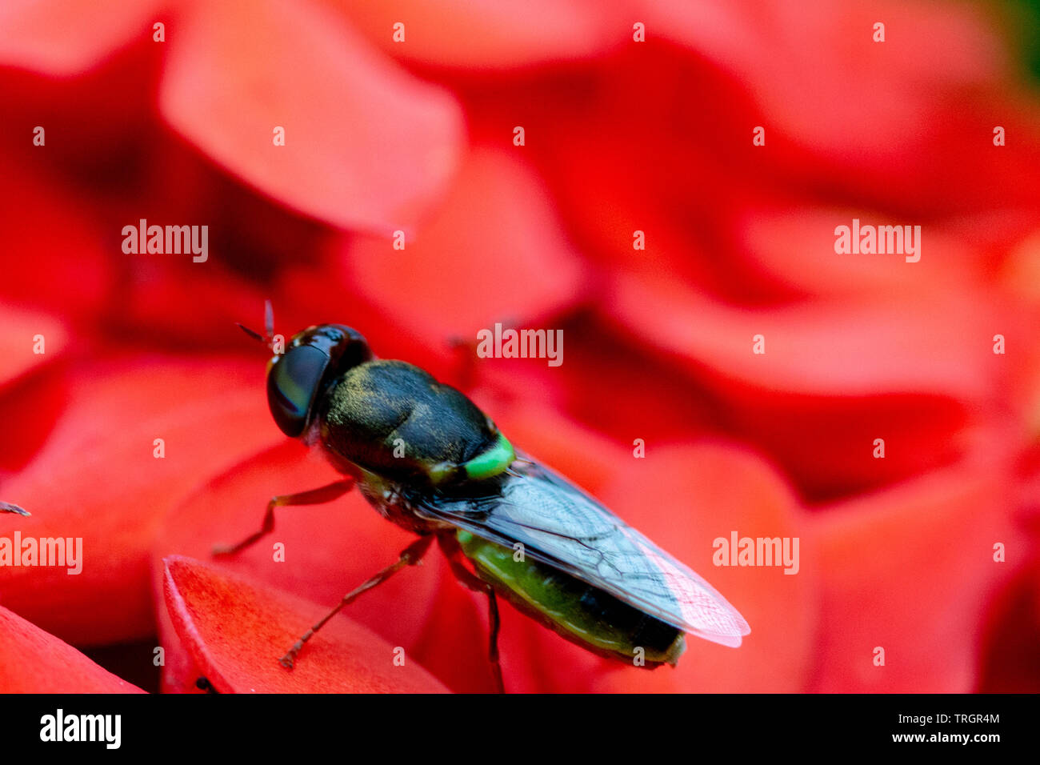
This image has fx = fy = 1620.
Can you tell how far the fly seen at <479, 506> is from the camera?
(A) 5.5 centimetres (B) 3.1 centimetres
B
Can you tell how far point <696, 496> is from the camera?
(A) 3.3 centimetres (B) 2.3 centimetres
A
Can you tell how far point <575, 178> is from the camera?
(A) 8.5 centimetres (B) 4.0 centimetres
B
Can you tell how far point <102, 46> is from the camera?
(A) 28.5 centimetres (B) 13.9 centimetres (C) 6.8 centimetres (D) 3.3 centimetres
D
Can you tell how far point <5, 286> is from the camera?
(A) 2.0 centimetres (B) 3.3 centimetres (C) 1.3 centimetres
B
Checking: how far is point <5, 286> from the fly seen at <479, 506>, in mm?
11 millimetres
